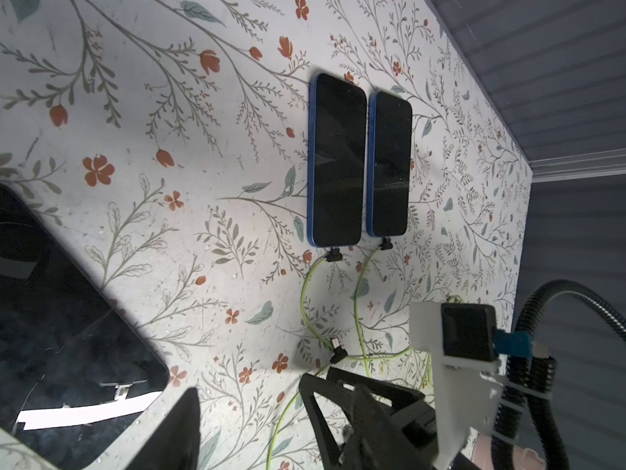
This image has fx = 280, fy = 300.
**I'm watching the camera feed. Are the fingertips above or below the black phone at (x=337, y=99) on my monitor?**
Below.

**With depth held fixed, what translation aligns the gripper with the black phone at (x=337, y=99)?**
Right 6.0 cm and up 8.4 cm.

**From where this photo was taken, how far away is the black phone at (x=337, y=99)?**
~25.6 cm.

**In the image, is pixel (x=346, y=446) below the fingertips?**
Yes.

